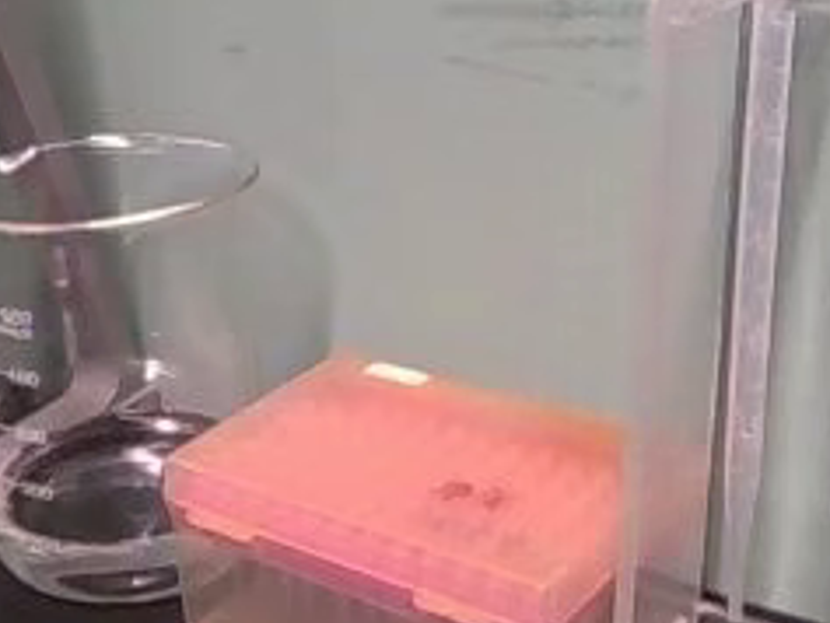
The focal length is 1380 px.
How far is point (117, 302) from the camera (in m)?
0.359
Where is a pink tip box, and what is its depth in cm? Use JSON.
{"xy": [393, 533], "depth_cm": 33.0}
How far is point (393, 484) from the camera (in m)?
0.348
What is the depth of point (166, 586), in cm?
39.5
